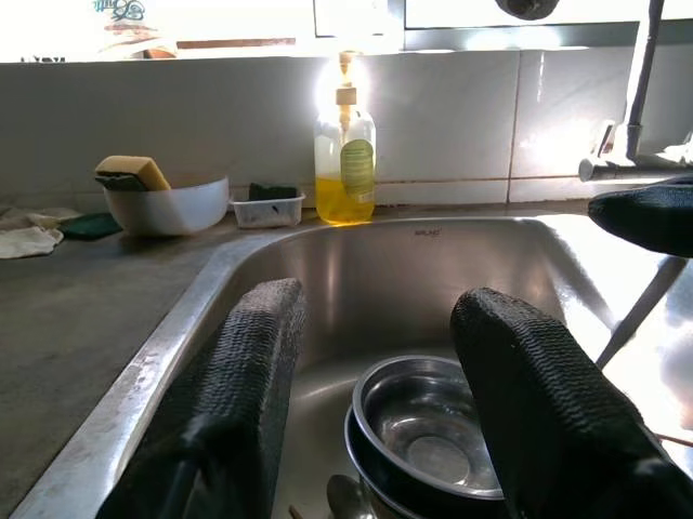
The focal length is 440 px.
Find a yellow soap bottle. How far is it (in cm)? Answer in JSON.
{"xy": [344, 129], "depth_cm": 48.5}
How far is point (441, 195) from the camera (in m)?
0.57
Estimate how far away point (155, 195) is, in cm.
43.8
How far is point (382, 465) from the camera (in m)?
0.31
